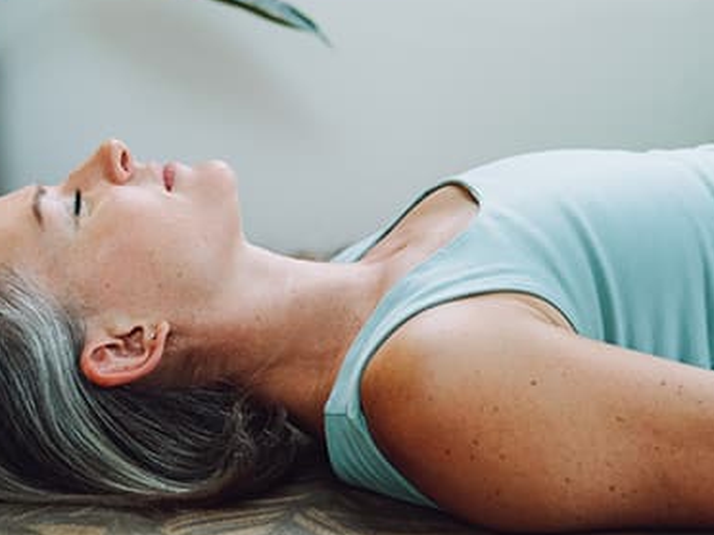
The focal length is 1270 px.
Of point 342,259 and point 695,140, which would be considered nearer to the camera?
point 342,259

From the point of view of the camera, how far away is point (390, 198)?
79.0 inches

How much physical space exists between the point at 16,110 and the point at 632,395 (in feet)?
4.68

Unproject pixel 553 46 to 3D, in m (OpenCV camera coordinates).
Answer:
(0.31, -0.34, 1.96)

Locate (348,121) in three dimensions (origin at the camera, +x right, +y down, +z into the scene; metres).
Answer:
(-0.01, -0.23, 1.99)

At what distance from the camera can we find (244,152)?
2.00 m

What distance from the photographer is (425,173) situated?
78.3 inches

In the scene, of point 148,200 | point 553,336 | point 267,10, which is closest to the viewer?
point 553,336

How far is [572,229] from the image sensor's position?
1.07 metres

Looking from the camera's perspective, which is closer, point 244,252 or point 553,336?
point 553,336

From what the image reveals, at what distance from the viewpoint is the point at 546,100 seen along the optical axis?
1973 millimetres

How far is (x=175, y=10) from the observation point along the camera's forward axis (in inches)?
78.2

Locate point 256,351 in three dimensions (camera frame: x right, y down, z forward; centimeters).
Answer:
(-9, 7, 109)

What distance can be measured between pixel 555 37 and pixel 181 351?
1.08 meters

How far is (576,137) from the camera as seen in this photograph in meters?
1.99

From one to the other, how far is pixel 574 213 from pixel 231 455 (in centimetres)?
35

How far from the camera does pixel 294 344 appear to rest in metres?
1.09

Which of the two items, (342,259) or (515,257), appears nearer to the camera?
(515,257)

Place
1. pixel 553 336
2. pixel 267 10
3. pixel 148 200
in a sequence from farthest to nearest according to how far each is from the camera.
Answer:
pixel 267 10 → pixel 148 200 → pixel 553 336

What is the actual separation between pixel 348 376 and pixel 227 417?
13cm

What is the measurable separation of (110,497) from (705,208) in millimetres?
560

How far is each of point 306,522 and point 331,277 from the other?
0.22m

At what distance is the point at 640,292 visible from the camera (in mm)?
1063
